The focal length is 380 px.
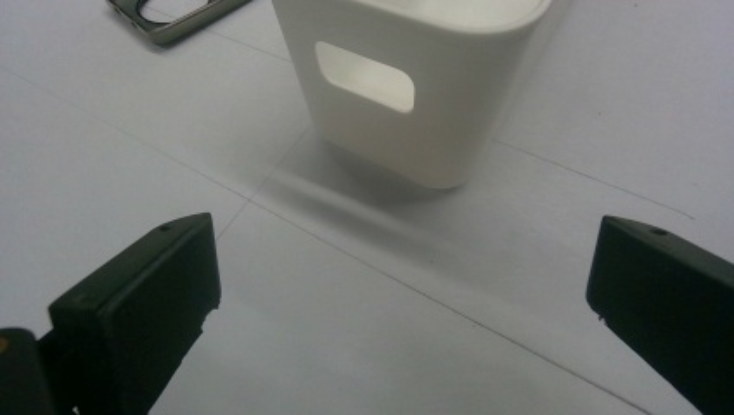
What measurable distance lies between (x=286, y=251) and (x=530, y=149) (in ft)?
0.444

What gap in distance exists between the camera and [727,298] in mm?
61

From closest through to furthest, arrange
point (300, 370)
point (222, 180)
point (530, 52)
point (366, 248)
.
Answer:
point (300, 370)
point (366, 248)
point (222, 180)
point (530, 52)

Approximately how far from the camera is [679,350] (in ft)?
0.228

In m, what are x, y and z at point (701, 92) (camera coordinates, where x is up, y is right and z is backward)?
(0.065, 0.189, -0.211)

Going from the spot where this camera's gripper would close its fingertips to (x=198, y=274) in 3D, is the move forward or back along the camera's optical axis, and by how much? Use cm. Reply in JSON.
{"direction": "back", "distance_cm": 3.2}

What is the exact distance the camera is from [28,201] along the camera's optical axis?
197 millimetres

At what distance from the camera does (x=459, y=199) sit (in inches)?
7.28

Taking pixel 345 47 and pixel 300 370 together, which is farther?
pixel 300 370

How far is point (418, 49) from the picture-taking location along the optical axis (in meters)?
0.111

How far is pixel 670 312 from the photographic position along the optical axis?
7.0 cm

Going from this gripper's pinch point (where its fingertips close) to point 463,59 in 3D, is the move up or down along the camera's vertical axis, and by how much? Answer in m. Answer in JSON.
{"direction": "up", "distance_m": 0.048}

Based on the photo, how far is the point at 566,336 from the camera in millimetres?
153

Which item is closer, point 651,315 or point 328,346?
point 651,315

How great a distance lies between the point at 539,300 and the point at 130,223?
0.196m

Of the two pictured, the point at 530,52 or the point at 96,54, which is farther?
the point at 96,54

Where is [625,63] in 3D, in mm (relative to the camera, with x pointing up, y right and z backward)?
(87, 156, -224)

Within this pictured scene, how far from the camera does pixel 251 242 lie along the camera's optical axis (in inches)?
7.05

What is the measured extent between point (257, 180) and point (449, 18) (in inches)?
6.42

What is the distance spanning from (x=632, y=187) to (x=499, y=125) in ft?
0.235

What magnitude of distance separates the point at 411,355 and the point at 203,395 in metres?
0.084

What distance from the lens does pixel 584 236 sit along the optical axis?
173mm

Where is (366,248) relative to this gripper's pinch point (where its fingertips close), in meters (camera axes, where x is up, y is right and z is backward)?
(-0.013, -0.009, -0.062)

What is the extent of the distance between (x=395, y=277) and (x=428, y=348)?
0.107 ft

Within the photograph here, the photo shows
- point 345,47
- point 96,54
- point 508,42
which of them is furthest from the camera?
point 96,54

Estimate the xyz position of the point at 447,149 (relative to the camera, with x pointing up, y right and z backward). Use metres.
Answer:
(0.023, 0.032, -0.149)

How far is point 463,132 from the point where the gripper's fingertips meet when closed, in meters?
0.051
